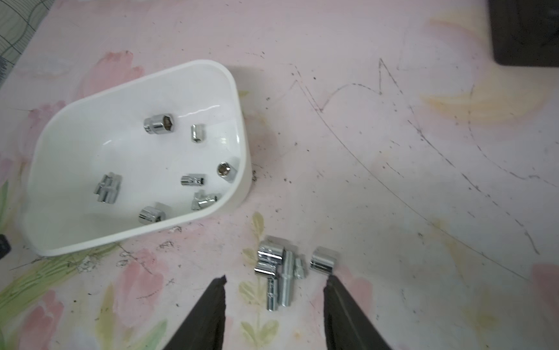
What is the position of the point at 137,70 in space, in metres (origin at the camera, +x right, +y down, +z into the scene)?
(-0.233, -0.160, 0.338)

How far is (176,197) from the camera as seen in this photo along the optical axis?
0.264 meters

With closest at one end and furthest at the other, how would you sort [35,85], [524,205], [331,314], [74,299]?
[331,314] < [524,205] < [74,299] < [35,85]

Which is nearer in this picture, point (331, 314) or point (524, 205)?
point (331, 314)

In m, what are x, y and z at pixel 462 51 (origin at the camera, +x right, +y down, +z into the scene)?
(0.218, -0.138, 0.260)

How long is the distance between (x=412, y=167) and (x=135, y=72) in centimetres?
41.6

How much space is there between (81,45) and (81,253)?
1.171ft

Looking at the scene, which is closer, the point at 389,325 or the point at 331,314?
the point at 331,314

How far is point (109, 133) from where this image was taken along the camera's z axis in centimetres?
29.0

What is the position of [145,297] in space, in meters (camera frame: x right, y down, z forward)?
(-0.149, 0.126, 0.240)

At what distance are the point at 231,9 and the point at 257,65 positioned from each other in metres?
0.123

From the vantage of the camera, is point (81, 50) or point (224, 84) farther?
point (81, 50)

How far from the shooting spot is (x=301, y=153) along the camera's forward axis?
257 mm

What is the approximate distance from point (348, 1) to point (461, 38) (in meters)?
0.153

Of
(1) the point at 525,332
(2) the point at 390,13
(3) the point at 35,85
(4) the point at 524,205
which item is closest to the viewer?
(1) the point at 525,332

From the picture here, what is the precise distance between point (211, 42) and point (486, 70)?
36.1 centimetres

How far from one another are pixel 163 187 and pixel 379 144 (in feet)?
0.866

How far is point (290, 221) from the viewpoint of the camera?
0.783 feet

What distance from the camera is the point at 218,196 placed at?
0.255 meters

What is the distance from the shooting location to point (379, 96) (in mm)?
261

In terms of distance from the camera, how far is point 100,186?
0.901 ft

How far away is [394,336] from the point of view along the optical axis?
0.199 m

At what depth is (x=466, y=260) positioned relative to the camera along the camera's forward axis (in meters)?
0.206
